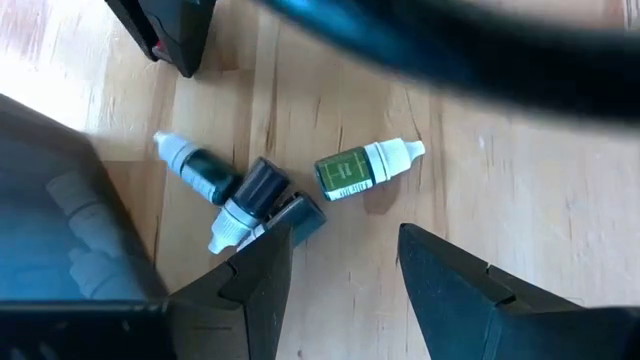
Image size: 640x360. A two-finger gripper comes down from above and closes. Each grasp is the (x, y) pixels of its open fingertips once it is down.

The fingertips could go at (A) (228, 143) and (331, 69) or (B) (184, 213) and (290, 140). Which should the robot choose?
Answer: B

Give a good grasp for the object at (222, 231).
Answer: [[185, 213], [290, 142]]

